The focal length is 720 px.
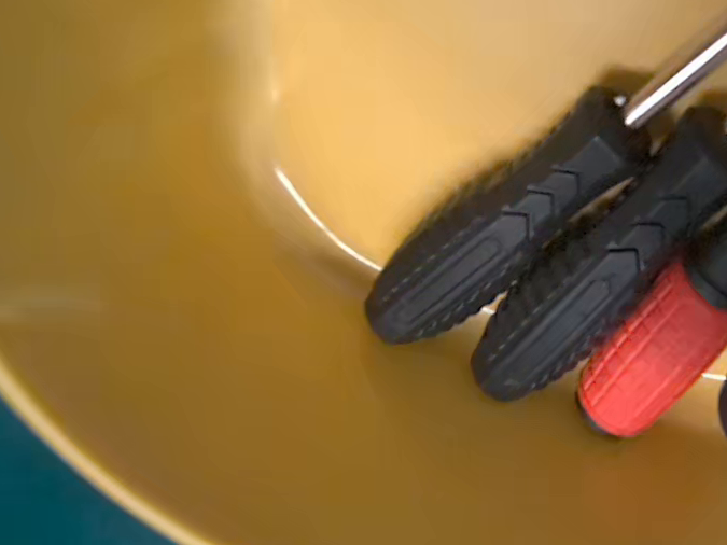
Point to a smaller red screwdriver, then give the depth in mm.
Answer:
(656, 350), 131 mm

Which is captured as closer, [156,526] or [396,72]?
[156,526]

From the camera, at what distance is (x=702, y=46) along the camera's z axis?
4.72 inches

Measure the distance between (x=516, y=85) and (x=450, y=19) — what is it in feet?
0.056

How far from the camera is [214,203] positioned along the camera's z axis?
15.6cm

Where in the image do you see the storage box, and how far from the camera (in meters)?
(150, 32), 0.139 meters

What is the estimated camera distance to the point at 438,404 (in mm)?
153

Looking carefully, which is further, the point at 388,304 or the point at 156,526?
the point at 388,304

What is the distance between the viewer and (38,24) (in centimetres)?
12.1

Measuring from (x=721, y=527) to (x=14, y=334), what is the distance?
0.412 ft

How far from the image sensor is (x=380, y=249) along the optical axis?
0.165 metres

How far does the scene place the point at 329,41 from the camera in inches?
5.90

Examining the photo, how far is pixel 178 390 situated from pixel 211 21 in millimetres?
65

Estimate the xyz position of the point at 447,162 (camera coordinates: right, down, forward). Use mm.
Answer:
(19, -22, 152)

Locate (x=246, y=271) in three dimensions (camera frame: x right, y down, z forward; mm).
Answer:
(-22, 0, 157)

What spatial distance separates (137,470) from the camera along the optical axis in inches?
5.10

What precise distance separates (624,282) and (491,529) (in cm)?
5.0

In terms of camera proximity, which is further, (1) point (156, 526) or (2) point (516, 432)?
(2) point (516, 432)

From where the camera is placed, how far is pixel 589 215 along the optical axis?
13.6cm
